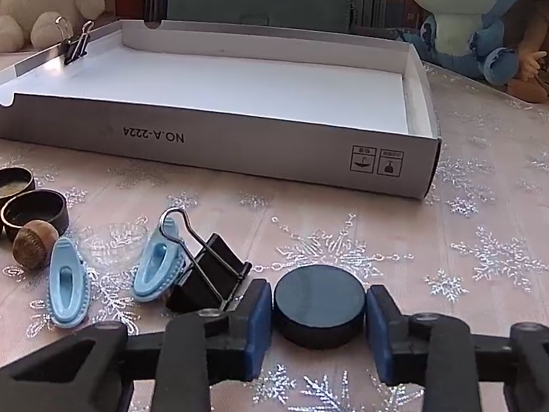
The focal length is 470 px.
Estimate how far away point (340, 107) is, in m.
0.35
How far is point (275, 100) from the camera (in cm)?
35.2
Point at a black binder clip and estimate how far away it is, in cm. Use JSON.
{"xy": [71, 47], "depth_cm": 36.3}
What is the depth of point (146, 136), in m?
0.25
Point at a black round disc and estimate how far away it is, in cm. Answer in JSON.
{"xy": [317, 301], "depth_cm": 15.5}
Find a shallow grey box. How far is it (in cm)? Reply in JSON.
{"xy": [292, 104], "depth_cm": 34.8}
